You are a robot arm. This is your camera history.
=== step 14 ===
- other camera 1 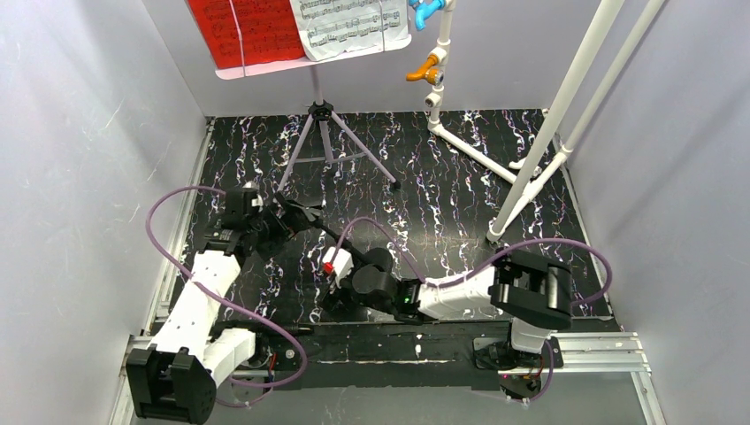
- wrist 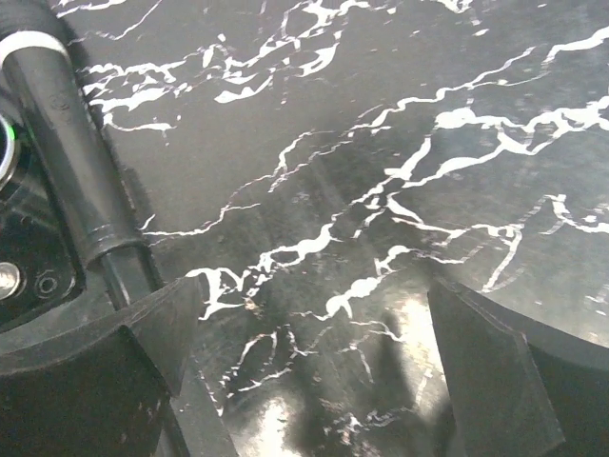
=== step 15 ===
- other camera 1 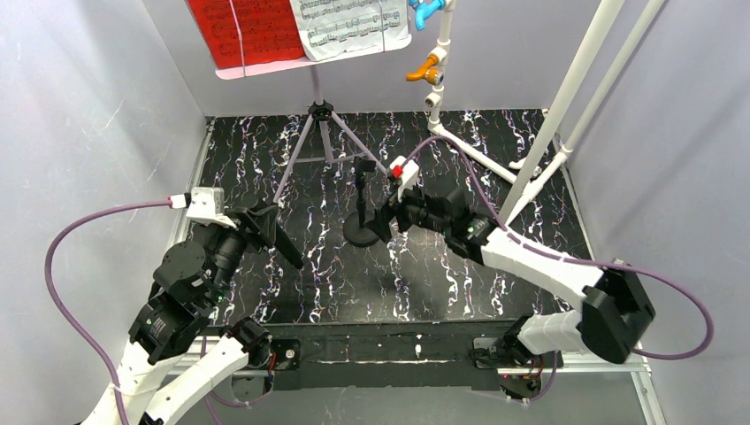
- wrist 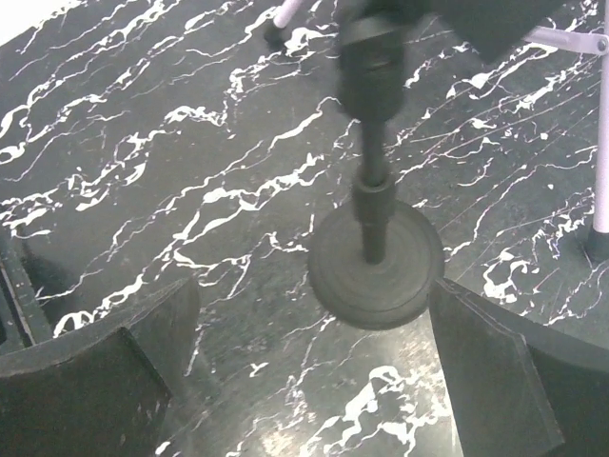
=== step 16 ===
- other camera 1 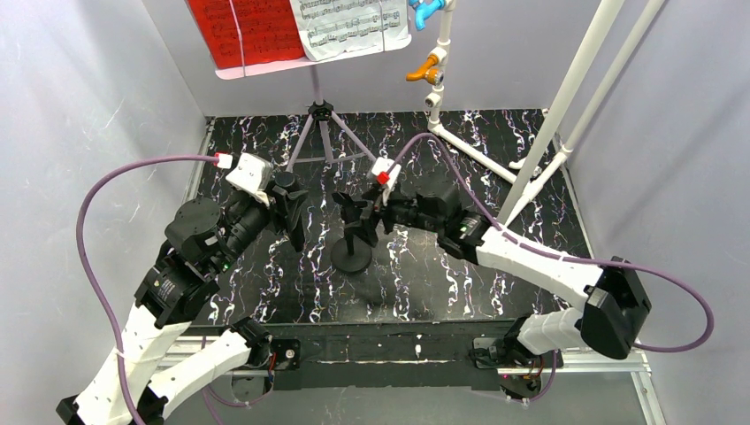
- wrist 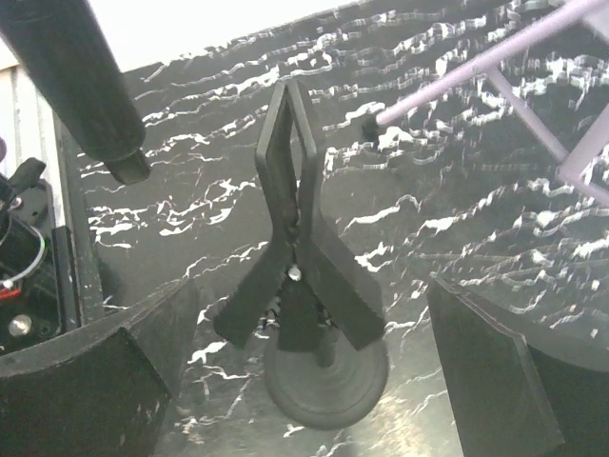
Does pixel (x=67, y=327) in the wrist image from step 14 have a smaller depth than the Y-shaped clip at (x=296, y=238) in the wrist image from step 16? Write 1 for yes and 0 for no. 0
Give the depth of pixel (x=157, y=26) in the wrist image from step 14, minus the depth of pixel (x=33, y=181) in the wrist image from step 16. -17.6 cm
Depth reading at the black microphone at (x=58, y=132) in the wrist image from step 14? 22.6 cm
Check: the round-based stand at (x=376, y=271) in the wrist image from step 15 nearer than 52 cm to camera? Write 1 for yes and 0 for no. 1
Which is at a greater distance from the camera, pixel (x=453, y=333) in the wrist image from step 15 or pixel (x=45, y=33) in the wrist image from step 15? Pixel (x=45, y=33) in the wrist image from step 15
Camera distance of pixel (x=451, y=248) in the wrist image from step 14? 21.1 cm
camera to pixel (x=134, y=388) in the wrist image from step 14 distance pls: 9.7 cm
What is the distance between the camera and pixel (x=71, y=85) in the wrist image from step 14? 24.2 cm
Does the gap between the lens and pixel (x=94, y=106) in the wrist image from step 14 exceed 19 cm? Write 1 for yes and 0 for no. 1
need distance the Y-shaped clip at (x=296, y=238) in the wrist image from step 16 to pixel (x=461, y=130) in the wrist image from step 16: 43.4 cm
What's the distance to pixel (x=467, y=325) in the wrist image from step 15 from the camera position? 10.9 cm
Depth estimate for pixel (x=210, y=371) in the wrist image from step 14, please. 20.3 cm
